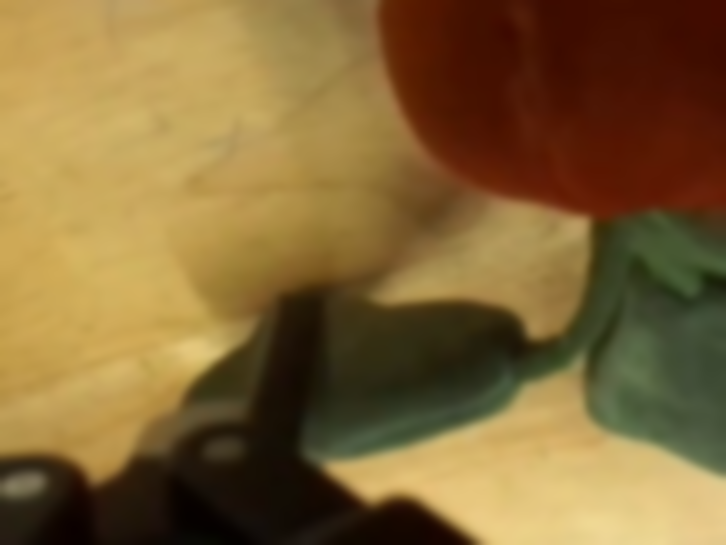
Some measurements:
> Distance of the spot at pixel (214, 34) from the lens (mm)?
220
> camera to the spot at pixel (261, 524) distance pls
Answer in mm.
105
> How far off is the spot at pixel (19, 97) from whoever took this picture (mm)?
230
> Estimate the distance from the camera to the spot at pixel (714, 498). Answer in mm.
326
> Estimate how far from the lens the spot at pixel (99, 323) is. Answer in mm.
273
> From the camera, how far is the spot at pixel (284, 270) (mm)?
263
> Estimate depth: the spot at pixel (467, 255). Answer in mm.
261
